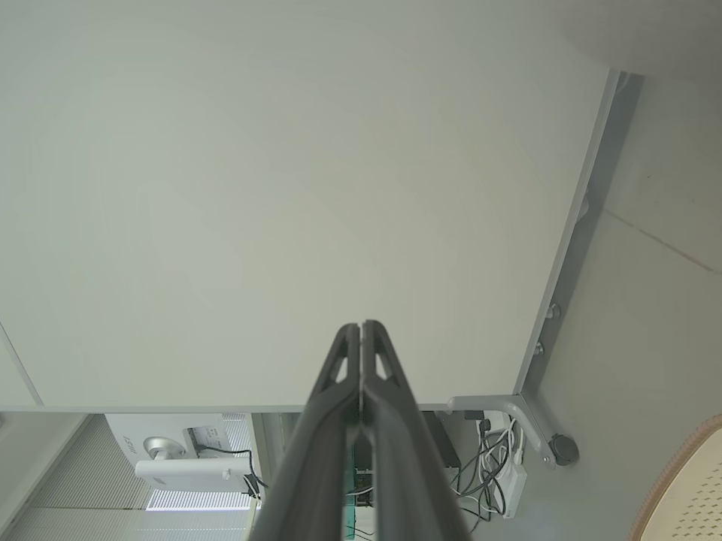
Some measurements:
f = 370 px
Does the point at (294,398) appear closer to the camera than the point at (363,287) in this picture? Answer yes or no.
no

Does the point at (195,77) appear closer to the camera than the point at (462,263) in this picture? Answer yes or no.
yes

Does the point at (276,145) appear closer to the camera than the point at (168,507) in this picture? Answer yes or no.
yes

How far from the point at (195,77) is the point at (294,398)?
644 mm

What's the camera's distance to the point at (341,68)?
542 mm

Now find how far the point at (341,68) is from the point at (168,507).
2431 mm

